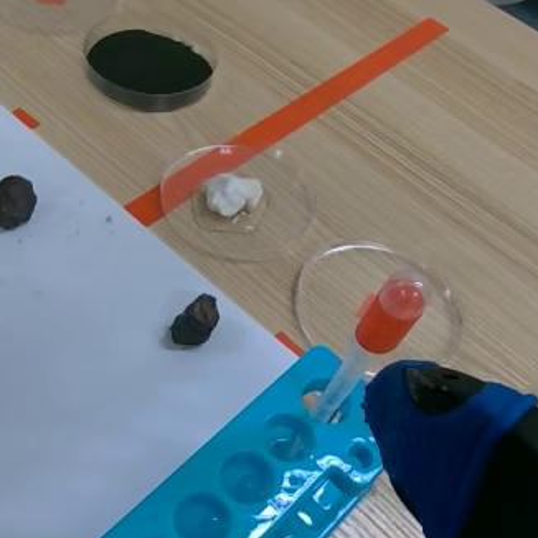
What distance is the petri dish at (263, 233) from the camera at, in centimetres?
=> 37.3
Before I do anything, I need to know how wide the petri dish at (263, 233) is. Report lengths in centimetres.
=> 9.1
